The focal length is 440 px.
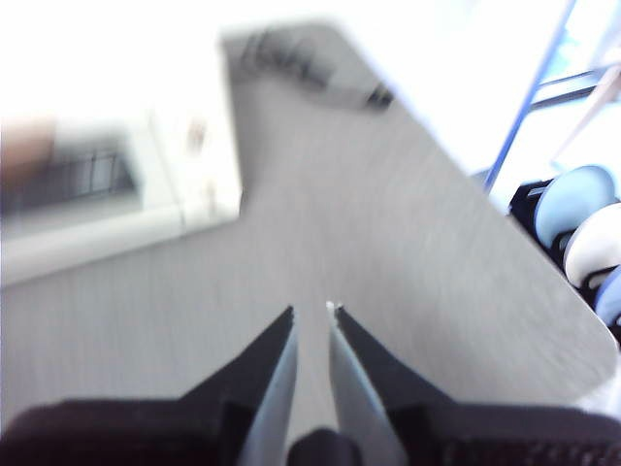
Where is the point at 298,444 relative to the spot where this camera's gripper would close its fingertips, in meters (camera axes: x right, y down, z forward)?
(-0.004, 0.019, -0.041)

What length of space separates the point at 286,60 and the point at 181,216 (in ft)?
1.23

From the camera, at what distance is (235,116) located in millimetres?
686

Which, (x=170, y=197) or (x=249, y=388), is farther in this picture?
(x=170, y=197)

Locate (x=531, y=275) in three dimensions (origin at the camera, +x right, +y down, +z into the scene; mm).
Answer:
(252, 52, 520)

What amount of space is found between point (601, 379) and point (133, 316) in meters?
0.49

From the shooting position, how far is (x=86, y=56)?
399 mm

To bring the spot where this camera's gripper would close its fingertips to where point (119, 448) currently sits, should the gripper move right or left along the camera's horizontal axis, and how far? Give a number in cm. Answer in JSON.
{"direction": "left", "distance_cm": 2.4}

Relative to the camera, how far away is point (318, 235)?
0.55 meters

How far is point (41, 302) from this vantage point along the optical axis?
476 millimetres

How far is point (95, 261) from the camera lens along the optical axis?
0.51 meters

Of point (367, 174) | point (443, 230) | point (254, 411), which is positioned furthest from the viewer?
point (367, 174)

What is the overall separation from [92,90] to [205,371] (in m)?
0.28

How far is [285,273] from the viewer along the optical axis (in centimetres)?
51.3

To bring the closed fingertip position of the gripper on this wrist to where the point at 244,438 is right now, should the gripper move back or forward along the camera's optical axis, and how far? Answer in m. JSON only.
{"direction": "back", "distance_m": 0.065}

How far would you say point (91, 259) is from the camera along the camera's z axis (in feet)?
1.68

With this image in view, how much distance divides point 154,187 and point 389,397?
0.43 m

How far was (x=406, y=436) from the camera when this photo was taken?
64 mm

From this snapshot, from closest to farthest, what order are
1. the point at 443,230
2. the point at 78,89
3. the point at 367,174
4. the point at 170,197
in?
the point at 78,89 → the point at 170,197 → the point at 443,230 → the point at 367,174

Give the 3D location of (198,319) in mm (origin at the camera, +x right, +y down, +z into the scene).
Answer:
(-129, 95, 471)

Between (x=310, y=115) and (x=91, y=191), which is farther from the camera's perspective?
(x=310, y=115)

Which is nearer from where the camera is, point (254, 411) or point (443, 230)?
point (254, 411)

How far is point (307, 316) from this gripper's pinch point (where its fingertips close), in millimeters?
353

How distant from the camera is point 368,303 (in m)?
0.49

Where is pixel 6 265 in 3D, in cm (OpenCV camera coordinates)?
(-33.2, 3.6, 46.7)

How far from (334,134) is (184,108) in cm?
30.9

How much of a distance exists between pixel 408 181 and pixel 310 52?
1.051ft
